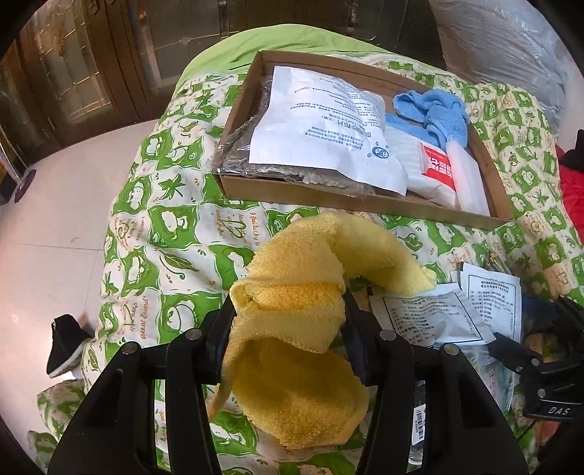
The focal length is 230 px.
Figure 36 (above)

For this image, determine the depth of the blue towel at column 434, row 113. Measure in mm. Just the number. 196
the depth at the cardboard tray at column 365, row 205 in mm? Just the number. 164
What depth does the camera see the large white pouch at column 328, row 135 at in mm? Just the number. 127
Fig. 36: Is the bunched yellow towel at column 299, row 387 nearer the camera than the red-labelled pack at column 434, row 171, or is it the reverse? bunched yellow towel
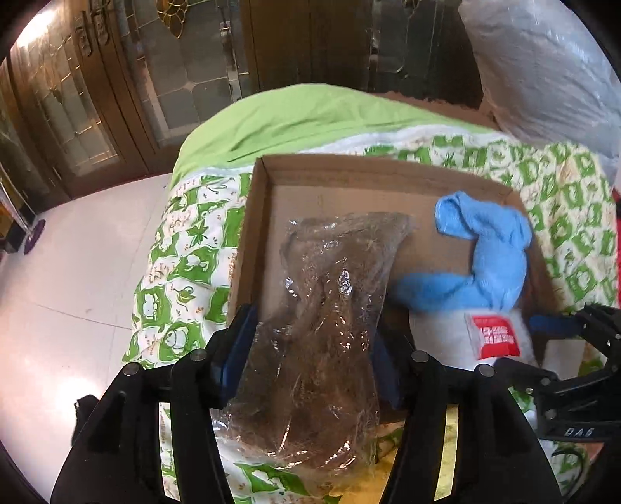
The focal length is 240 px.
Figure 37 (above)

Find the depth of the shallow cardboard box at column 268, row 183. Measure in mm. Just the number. 219
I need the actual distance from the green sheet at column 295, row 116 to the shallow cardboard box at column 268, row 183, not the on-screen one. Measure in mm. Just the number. 111
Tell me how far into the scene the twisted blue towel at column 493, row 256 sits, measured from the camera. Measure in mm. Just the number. 166
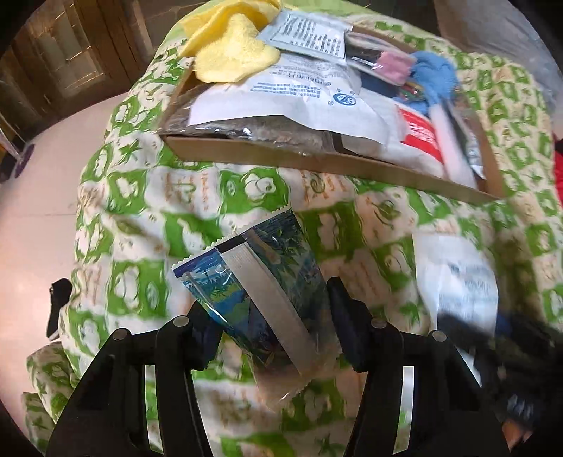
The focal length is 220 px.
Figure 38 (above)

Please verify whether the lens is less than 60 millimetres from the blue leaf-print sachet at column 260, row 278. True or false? false
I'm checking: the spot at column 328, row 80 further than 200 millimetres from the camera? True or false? false
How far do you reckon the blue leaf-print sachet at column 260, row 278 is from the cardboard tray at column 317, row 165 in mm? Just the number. 90
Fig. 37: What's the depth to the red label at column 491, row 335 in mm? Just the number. 139
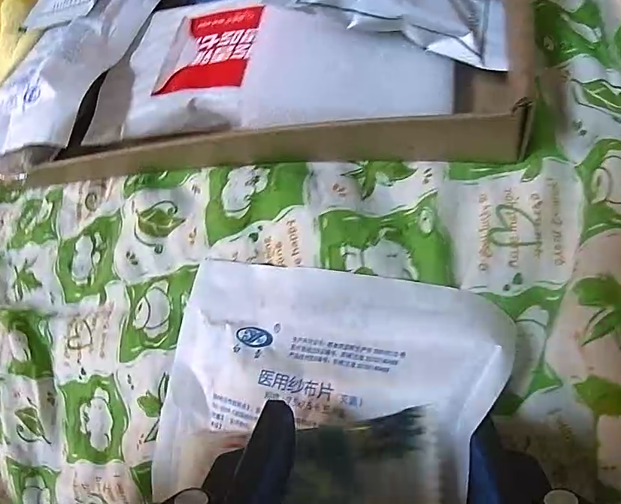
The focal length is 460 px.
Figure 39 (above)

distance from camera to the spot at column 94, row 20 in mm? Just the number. 184
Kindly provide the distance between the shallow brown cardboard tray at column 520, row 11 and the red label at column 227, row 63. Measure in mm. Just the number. 106
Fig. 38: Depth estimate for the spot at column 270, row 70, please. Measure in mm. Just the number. 98
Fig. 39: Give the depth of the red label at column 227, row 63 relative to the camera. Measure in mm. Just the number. 165
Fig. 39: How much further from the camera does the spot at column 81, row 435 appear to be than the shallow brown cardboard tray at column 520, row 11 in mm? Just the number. 56
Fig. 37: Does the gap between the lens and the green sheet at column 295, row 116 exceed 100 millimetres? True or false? true
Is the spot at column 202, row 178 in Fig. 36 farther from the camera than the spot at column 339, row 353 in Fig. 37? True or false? true
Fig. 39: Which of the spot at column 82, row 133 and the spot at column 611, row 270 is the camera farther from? spot at column 82, row 133
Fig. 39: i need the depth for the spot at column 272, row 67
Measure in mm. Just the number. 147
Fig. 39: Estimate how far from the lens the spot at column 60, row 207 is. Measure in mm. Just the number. 224
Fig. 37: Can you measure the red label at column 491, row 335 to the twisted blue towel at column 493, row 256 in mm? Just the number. 71
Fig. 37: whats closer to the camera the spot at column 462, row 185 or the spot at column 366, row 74 spot at column 462, row 185
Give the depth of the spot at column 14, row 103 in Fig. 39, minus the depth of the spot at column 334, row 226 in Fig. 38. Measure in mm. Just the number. 37
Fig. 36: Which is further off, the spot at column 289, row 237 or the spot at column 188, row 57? spot at column 188, row 57
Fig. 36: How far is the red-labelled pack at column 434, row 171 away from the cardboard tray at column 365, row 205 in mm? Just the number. 86
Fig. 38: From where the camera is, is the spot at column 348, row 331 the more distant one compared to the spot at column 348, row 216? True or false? false
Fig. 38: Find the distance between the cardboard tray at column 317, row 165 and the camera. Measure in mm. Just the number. 141
